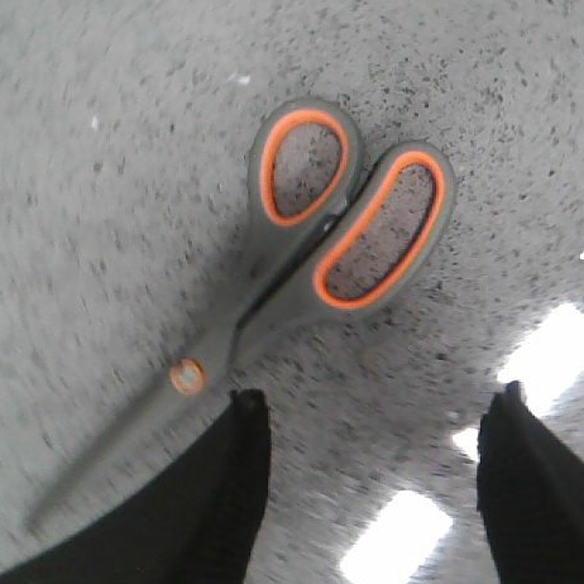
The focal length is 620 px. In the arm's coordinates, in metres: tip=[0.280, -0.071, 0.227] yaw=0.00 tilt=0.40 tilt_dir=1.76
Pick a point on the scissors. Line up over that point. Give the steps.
Scissors: at (278, 291)
Where the gripper would land: (394, 359)
Error right in the image ~ -0.042 m
Error up in the image ~ 0.025 m
Image right, in the arm's axes = (cos(yaw), sin(yaw)) = (cos(0.00), sin(0.00)) = (1.000, 0.000)
Image up, in the arm's axes = (-sin(yaw), cos(yaw)) = (0.000, 1.000)
Move = error right * image right + error up * image up = -0.042 * (1.000, 0.000) + 0.025 * (0.000, 1.000) = (-0.042, 0.025) m
Goal = tip + move = (0.280, -0.071) + (-0.042, 0.025) = (0.238, -0.046) m
Length of the move = sqrt((-0.042)**2 + 0.025**2) = 0.049 m
Lined up already (within 0.02 m)? 0.049 >= 0.02, so no
